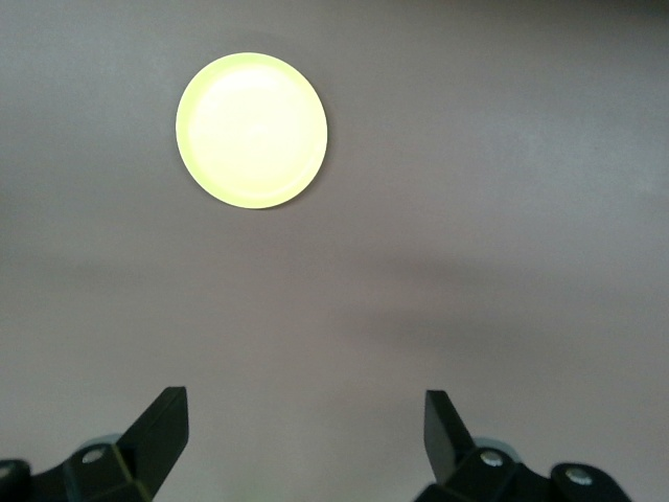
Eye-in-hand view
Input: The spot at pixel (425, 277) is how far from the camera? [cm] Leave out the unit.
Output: 56.8
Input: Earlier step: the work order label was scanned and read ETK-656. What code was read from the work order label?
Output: The work order label read ETK-656.
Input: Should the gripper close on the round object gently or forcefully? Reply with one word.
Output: Gently
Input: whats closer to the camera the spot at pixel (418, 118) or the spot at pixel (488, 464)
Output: spot at pixel (488, 464)
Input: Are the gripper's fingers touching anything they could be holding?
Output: No, they're empty.
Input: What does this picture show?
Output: A bright, pale yellow-green round object sits on a plain grey surface, with two black gripper fingers at the bottom edge.
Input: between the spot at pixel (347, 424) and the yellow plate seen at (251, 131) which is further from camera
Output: spot at pixel (347, 424)
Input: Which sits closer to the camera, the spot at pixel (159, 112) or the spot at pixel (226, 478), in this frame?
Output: spot at pixel (159, 112)
